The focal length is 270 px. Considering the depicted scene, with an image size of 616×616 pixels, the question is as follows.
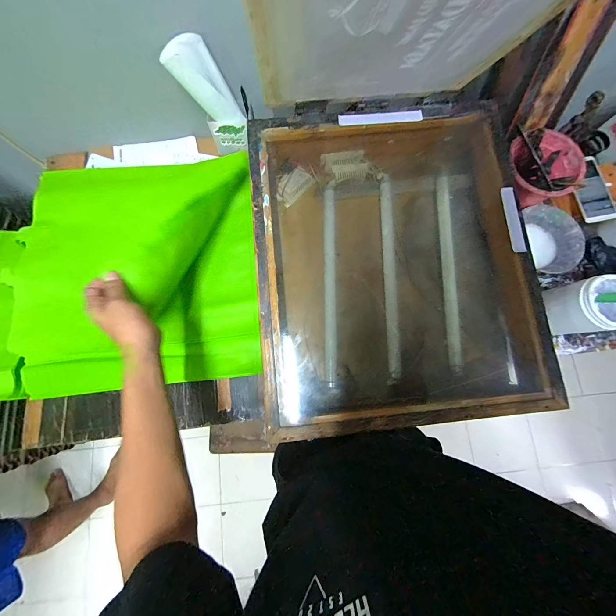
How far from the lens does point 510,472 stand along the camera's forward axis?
1191mm

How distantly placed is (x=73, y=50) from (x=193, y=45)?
0.455 m

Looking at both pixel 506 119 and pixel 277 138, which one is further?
pixel 506 119

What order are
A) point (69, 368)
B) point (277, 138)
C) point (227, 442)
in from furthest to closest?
point (227, 442), point (69, 368), point (277, 138)

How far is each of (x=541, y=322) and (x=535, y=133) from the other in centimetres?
38.4

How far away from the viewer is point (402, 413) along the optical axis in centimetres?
44.5

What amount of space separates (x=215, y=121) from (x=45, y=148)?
0.536 m

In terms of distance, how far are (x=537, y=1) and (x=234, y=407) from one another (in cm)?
74.0

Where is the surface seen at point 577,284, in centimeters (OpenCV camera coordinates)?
(53.2, -4.7, 52.8)

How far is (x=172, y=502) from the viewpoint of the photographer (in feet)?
1.036

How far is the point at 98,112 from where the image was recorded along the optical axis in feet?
2.440

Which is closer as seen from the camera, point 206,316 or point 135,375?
point 135,375

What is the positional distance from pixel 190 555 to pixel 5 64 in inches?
41.76

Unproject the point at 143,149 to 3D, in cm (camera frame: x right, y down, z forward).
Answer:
(-42.0, -40.6, 68.5)

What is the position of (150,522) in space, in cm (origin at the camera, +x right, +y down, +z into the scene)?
(-17.3, 23.6, 29.4)

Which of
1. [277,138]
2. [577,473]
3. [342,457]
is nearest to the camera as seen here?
[342,457]

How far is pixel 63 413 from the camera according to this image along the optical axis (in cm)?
57.8

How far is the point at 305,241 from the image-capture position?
2.120 ft

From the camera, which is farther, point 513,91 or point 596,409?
point 596,409

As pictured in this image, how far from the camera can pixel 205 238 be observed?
0.567 m

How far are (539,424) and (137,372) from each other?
5.986 ft

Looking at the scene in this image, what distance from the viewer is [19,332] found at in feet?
1.850

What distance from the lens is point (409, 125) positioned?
1.777ft
